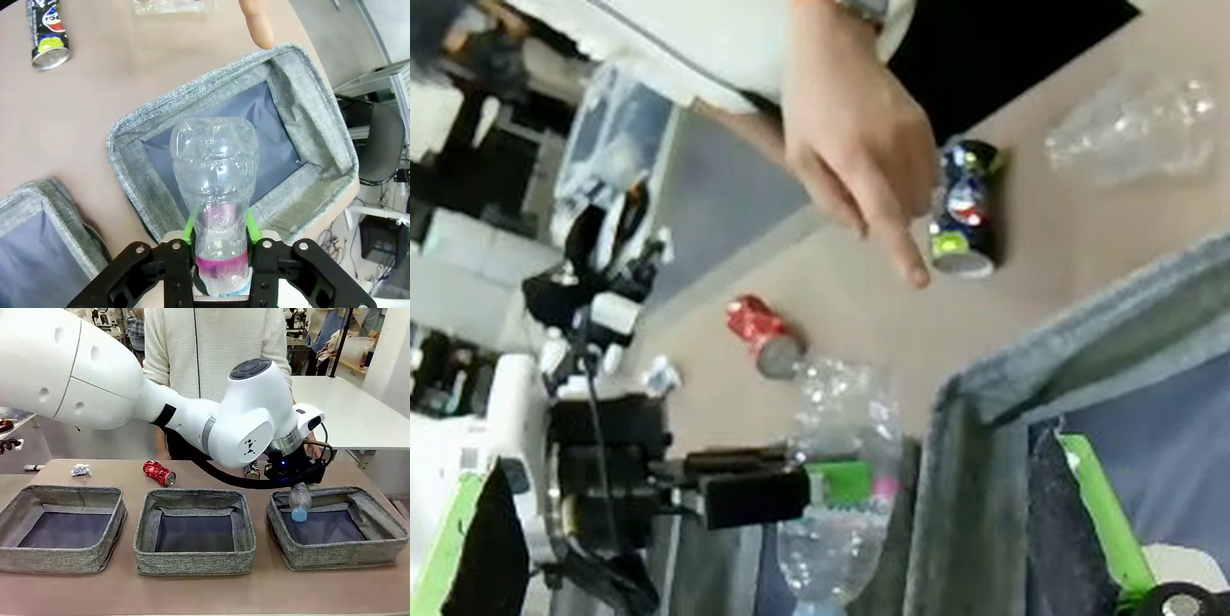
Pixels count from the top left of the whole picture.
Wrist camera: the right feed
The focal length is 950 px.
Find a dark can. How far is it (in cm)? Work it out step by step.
Location: (963, 214)
Endpoints: (964, 276), (968, 139)
Size in the image = √((968 − 964)² + (276 − 139)²) = 137 px
True size ≈ 11.4 cm
Depth = focal length × true size / size in the image = 950 × 11.4 / 137 = 79.1 cm
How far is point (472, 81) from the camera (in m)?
4.663
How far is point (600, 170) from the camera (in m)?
2.120
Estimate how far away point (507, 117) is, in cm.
505.4
